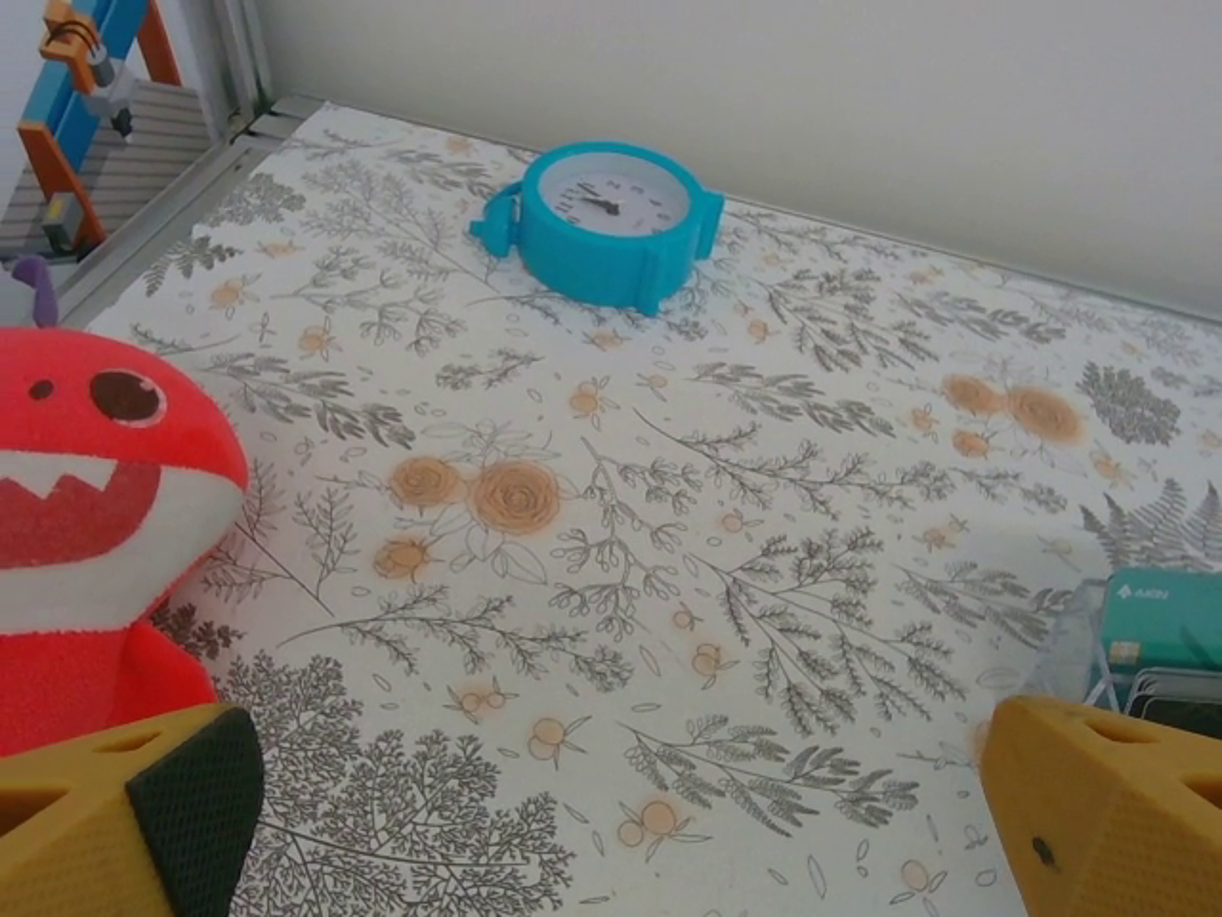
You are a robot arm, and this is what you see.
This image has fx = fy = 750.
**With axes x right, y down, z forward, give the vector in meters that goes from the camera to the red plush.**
(-0.149, 0.000, 0.230)

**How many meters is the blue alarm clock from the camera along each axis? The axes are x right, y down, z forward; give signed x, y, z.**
(0.003, -0.134, 0.423)

